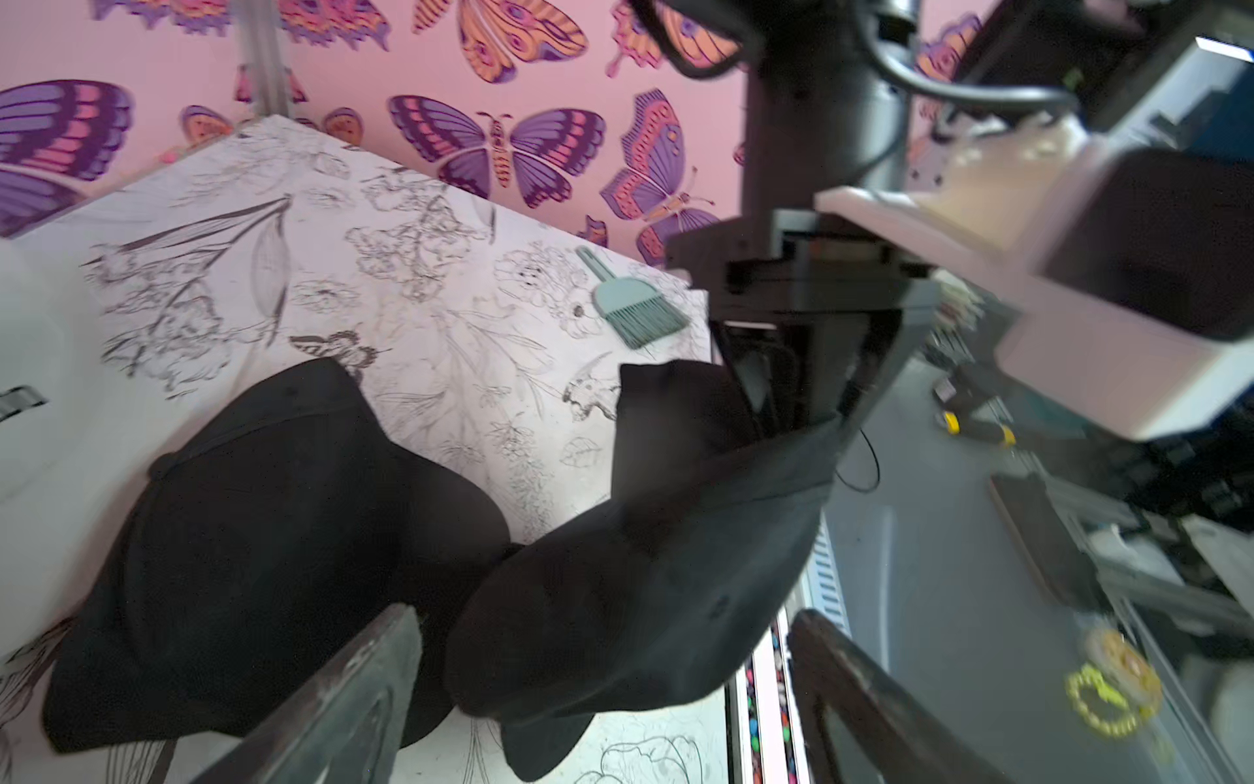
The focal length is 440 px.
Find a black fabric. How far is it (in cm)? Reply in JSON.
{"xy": [629, 611], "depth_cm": 13.1}
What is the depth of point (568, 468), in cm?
43.7
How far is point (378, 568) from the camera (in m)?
0.28
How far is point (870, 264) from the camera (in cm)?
14.2
